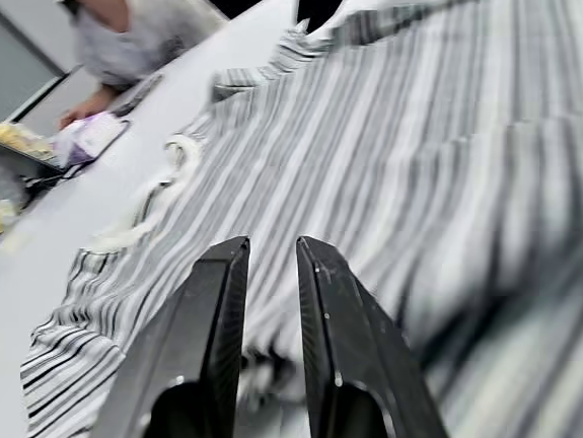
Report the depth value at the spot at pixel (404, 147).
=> Somewhere near 175 mm.
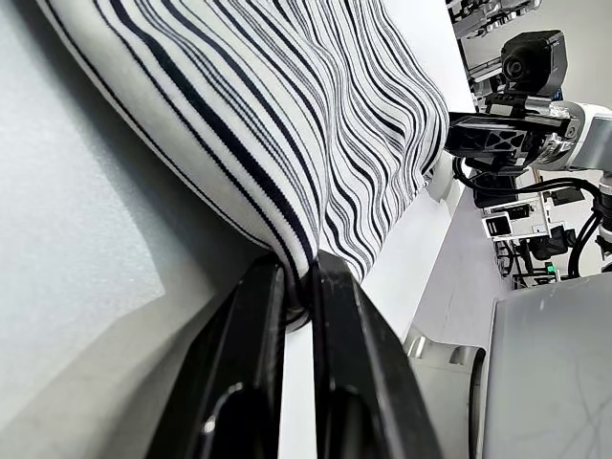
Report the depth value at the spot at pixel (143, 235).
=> Somewhere near 73 mm.
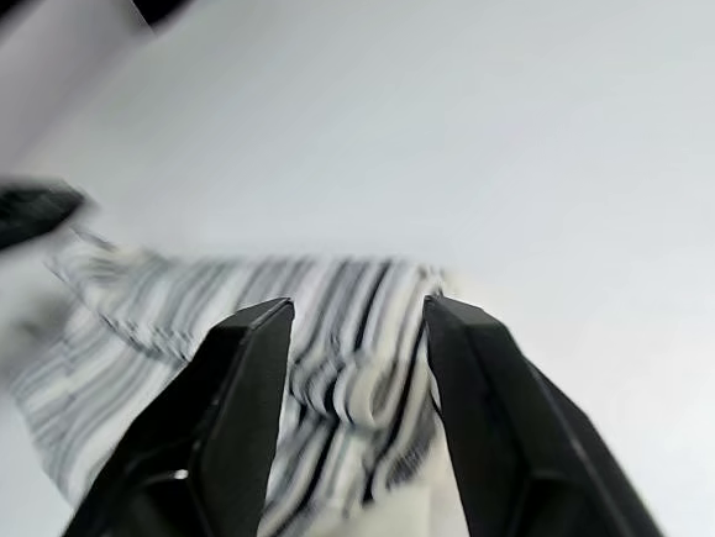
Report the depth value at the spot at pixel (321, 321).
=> Somewhere near 172 mm.
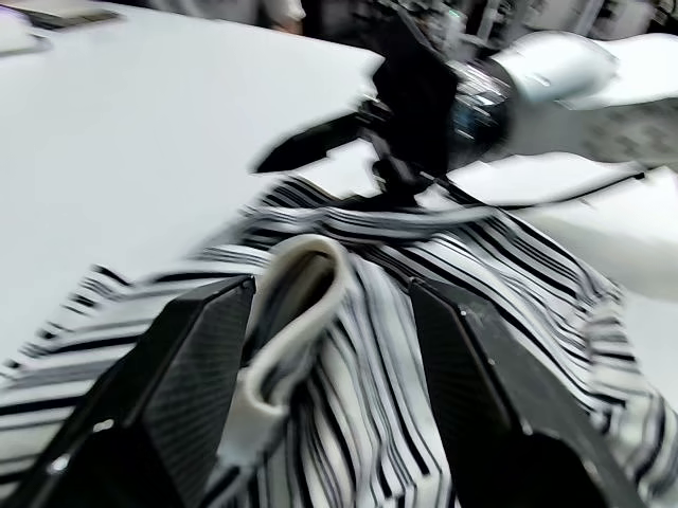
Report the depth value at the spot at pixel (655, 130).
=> Somewhere near 216 mm.
